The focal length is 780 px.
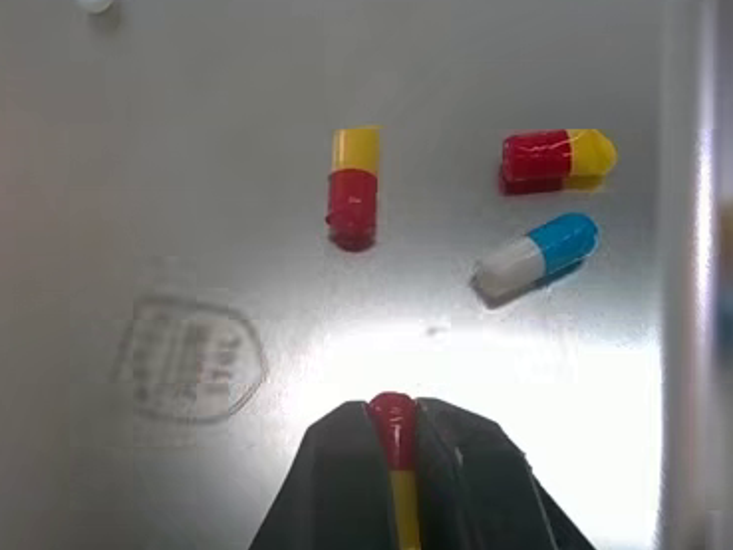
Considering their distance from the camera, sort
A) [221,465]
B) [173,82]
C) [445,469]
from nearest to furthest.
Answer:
[445,469] < [221,465] < [173,82]

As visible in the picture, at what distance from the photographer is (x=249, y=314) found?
0.124 m

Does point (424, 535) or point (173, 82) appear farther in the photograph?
point (173, 82)

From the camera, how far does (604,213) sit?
5.09 inches

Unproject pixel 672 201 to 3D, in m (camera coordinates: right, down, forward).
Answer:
(0.048, -0.011, 0.127)

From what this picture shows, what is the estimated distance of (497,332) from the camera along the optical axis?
12.1 centimetres

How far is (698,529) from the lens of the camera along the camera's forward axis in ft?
0.334

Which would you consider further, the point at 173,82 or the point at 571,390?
the point at 173,82

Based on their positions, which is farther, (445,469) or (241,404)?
(241,404)

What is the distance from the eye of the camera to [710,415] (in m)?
0.108

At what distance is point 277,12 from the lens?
0.152 m

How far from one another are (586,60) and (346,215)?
0.054m

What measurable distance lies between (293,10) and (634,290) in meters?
0.081

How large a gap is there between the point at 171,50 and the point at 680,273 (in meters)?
0.098

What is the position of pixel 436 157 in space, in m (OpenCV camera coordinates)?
(0.012, -0.020, 0.136)

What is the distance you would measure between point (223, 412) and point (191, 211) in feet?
0.119

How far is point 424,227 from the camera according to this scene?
130 mm

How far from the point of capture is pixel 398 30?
148 millimetres

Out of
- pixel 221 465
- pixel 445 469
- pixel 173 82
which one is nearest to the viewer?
pixel 445 469

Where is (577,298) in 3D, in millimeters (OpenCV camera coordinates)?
(33, 4, 123)

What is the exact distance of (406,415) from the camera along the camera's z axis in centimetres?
10.2

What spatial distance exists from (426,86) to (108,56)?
0.197 ft
